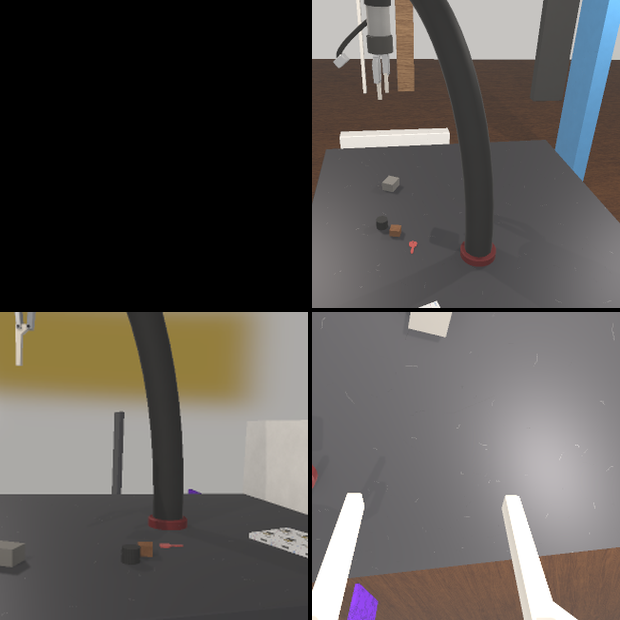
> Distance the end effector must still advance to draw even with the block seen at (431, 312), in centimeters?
about 27.5 centimeters
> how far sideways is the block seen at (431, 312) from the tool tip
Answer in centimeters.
left 0.6 centimeters
